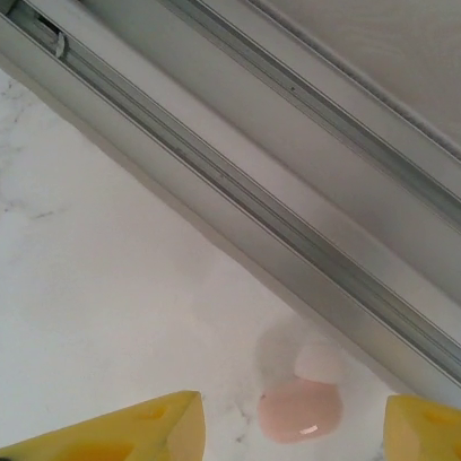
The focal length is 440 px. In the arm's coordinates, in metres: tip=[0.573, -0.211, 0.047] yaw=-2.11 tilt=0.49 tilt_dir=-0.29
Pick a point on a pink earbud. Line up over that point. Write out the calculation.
Pink earbud: at (294, 408)
Going straight down, the gripper lands at: (309, 378)
Gap right in the picture ~ -0.003 m
Gap up in the picture ~ -0.008 m
Picture right, in the arm's axes = (cos(yaw), sin(yaw)) = (cos(-2.11), sin(-2.11)) = (-0.513, -0.858)
Picture up, in the arm's axes = (-sin(yaw), cos(yaw)) = (0.858, -0.513)
Move = gap right * picture right + gap up * picture up = -0.003 * (-0.513, -0.858) + (-0.008) * (0.858, -0.513) = (-0.005, 0.007) m
Goal = tip + move = (0.573, -0.211) + (-0.005, 0.007) = (0.568, -0.204) m
Distance to move = sqrt((-0.005)**2 + 0.007**2) = 0.009 m
Lined up to begin with (within 0.02 m)? 0.009 < 0.02, so yes
